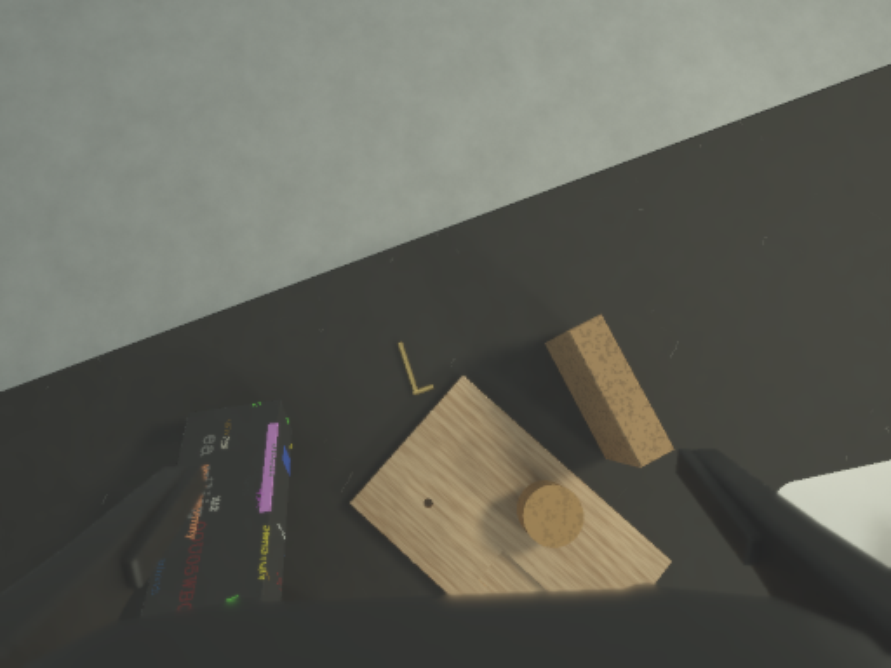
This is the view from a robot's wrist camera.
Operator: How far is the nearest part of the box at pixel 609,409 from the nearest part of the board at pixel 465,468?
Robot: around 2cm
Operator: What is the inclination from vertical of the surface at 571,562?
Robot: around 90 deg
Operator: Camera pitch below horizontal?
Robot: around 82 deg
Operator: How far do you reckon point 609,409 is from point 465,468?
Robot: around 10cm
